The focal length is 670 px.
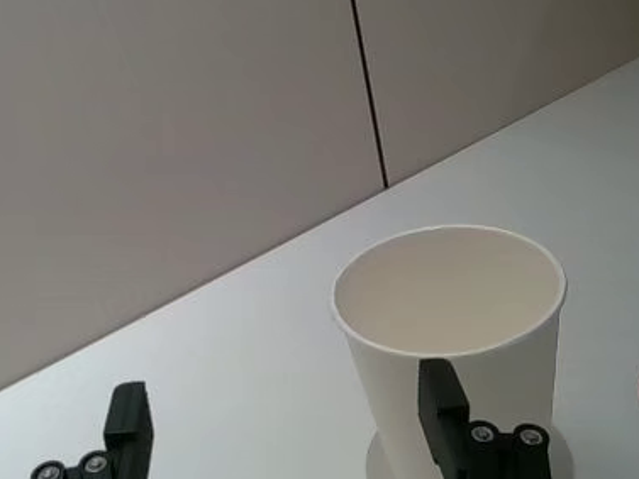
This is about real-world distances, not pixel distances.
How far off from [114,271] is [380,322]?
23.9 cm

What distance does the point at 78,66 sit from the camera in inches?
16.06

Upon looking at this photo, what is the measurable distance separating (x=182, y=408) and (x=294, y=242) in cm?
18.8

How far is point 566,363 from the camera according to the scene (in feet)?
1.24

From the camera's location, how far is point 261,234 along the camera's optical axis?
1.756ft

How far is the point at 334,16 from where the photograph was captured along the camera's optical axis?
0.51 meters

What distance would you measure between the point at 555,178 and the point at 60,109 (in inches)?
15.38

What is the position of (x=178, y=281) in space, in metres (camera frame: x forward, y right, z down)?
(0.503, -0.107, 0.032)

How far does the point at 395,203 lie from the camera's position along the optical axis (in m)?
0.57

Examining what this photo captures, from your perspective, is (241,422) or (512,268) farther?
(241,422)

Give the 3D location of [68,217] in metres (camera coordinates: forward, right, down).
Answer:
(0.434, -0.168, -0.015)

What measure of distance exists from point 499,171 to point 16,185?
39.3 centimetres

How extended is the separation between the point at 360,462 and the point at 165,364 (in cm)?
15.4

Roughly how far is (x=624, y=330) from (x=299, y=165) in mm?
258

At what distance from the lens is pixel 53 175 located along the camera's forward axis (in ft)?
1.38

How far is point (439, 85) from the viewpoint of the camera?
60.0 cm

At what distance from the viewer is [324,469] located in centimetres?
34.3

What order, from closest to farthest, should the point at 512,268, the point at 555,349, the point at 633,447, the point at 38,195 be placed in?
1. the point at 555,349
2. the point at 512,268
3. the point at 633,447
4. the point at 38,195

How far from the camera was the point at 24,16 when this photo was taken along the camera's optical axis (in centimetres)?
37.9

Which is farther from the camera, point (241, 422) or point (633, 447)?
point (241, 422)

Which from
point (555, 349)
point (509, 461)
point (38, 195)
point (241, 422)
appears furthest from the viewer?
point (38, 195)

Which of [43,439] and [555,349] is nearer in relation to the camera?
[555,349]

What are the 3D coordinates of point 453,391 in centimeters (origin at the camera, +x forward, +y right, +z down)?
(17.3, 3.3, 3.7)
